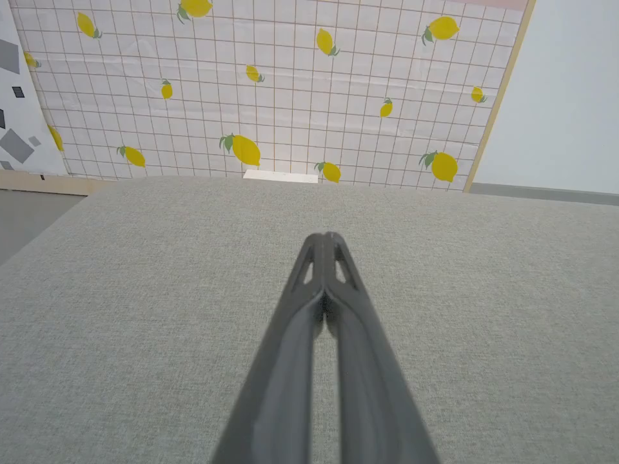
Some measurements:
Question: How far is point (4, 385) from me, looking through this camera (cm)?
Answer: 19.2

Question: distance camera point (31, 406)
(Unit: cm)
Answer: 18.2

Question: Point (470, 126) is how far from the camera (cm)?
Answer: 86.0

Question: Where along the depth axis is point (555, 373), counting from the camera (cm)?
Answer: 20.7

